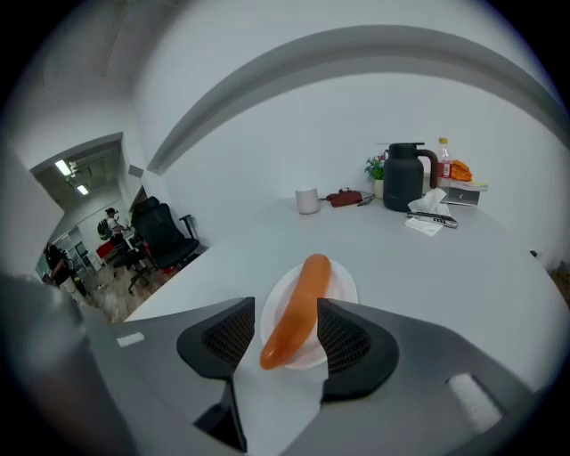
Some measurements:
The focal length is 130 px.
At what distance from the camera does the point at (374, 220) appear? (Unit: centimeters) -> 35.5
Say the depth of the point at (233, 348). (Unit: centimeters) -> 6.5
Do you see a plate anywhere? Answer yes or no. -> Yes.
